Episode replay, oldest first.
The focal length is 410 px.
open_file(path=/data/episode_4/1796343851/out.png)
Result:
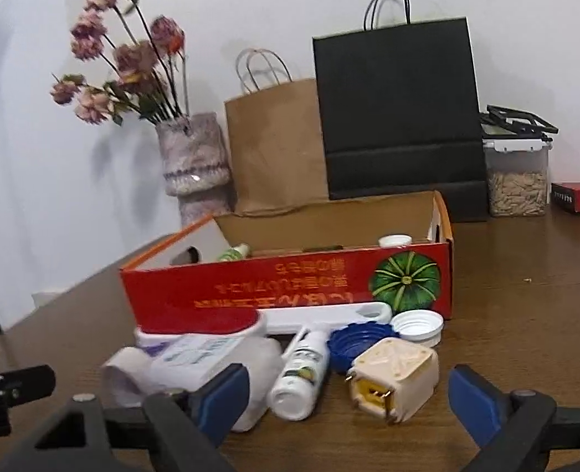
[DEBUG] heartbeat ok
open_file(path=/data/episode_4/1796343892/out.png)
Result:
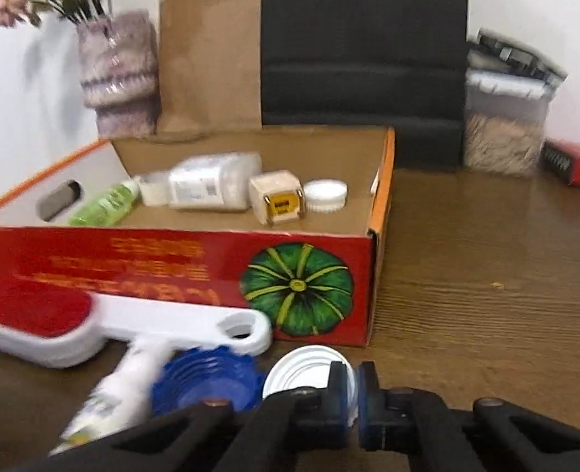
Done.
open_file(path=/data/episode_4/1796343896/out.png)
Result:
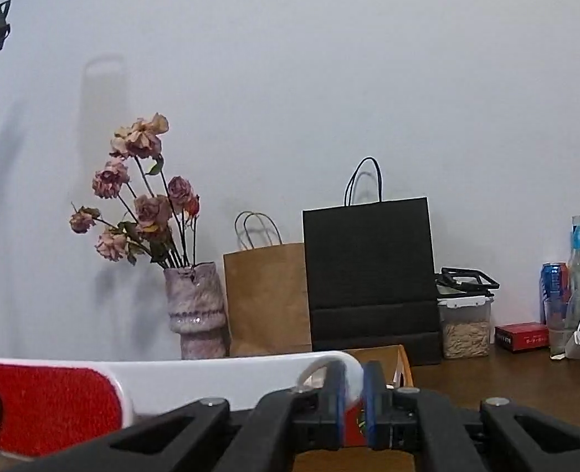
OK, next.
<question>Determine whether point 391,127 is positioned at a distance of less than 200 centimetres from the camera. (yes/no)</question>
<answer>Yes</answer>
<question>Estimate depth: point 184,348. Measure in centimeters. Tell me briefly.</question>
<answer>Maybe 91.0 centimetres.</answer>
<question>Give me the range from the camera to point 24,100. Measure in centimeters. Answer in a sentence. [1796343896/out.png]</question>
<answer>It's about 123.9 centimetres away.</answer>
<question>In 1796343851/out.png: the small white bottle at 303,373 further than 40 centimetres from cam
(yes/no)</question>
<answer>No</answer>
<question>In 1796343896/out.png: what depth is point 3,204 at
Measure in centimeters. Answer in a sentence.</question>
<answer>Its depth is about 125.8 centimetres.</answer>
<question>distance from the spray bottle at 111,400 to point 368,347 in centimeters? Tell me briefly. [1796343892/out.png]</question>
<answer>Somewhere around 13.9 centimetres.</answer>
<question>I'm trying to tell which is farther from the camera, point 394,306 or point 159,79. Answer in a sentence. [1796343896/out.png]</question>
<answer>That would be point 159,79.</answer>
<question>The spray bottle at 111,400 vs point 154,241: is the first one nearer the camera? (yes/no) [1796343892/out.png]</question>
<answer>Yes</answer>
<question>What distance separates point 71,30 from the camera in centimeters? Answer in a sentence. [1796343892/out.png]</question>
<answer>Its depth is about 69.2 centimetres.</answer>
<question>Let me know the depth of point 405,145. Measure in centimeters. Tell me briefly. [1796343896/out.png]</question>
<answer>87.5 centimetres or so.</answer>
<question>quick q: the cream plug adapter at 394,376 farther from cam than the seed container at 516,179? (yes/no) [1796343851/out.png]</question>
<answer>No</answer>
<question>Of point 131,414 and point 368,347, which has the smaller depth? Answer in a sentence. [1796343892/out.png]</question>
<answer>Point 131,414 is closest.</answer>
